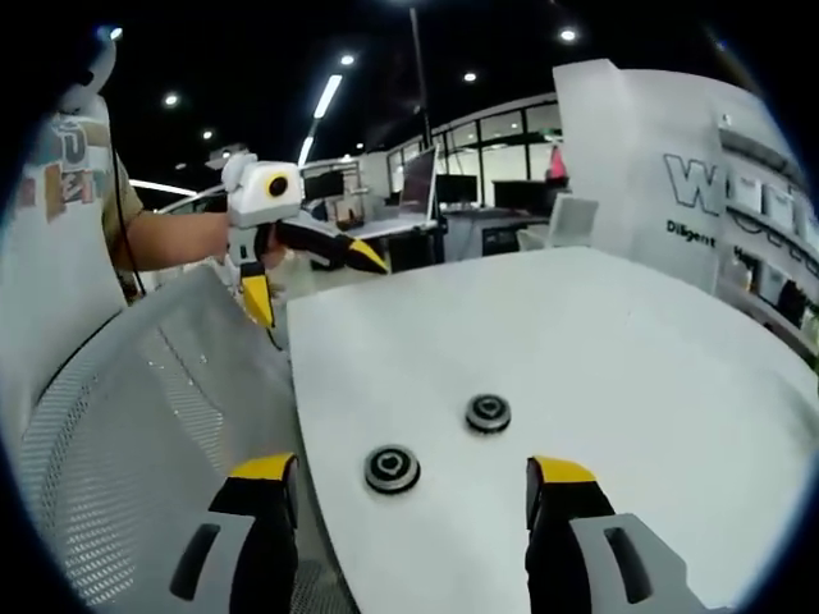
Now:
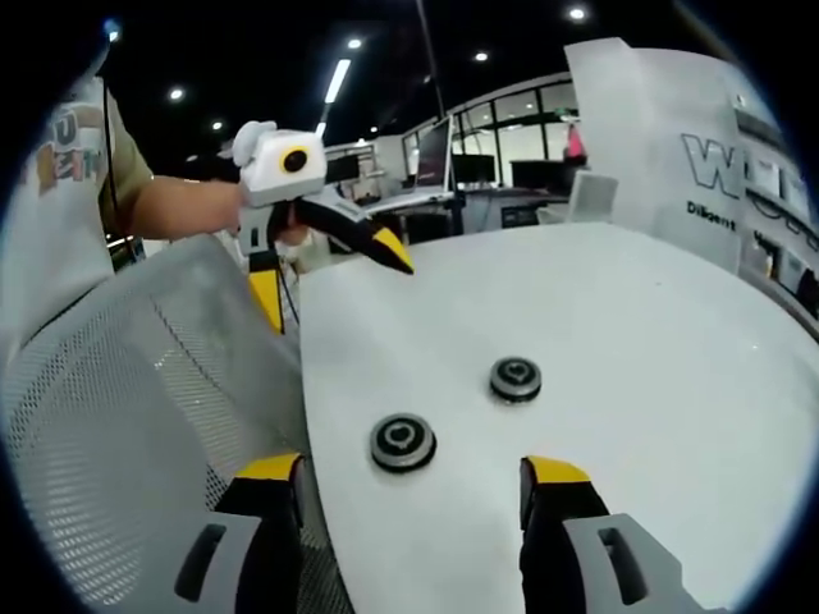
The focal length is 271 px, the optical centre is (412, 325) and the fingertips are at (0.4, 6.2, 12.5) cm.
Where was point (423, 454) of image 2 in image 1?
[410, 479]
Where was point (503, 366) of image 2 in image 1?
[477, 402]
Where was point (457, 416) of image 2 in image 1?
[437, 444]
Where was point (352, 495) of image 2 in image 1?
[351, 513]
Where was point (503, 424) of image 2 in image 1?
[478, 453]
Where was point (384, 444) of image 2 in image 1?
[377, 471]
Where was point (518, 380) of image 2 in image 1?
[491, 415]
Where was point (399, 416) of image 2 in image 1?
[388, 447]
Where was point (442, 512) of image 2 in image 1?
[428, 527]
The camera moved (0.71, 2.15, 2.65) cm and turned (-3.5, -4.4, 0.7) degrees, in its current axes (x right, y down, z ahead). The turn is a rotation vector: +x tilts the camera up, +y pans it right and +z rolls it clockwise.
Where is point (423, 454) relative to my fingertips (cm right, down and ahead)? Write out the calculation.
In image 1: (410, 479)
Lens distortion: too large to triangulate
Estimated depth ≈ 15.4 cm
Right of the camera ≈ 0.7 cm
Down from the camera ≈ 8.0 cm
From the fingertips = (right, down, depth) − fingertips = (0.7, 8.0, 15.4) − (0.4, 6.2, 12.5) = (0.3, 1.8, 2.9) cm
Would the fingertips close on that exact spot? no
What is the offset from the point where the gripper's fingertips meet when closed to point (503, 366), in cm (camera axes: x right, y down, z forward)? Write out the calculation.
In image 1: (477, 402)
Lens distortion: too large to triangulate
Estimated depth ≈ 20.9 cm
Right of the camera ≈ 7.4 cm
Down from the camera ≈ 3.3 cm
From the fingertips = (right, down, depth) − fingertips = (7.4, 3.3, 20.9) − (0.4, 6.2, 12.5) = (7.0, -2.9, 8.4) cm
Would the fingertips close on that exact spot? no
